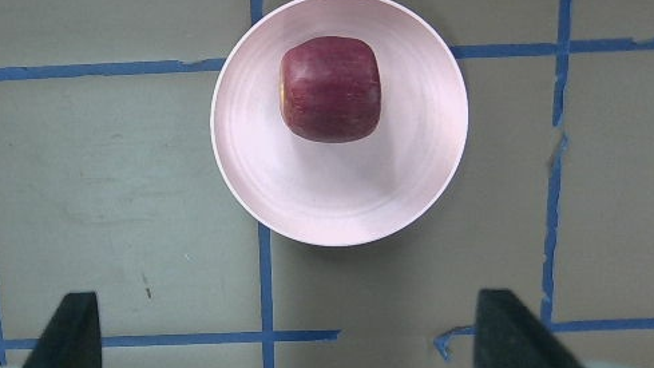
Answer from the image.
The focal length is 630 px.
Query: Which is narrower when measured in real life, the apple or the plate @ (351, 193)?
a) the plate b) the apple
Result: b) the apple
Query: On the screen, to get to the apple, which vertical direction does the plate @ (351, 193) need to take?
a) down b) up
Result: b) up
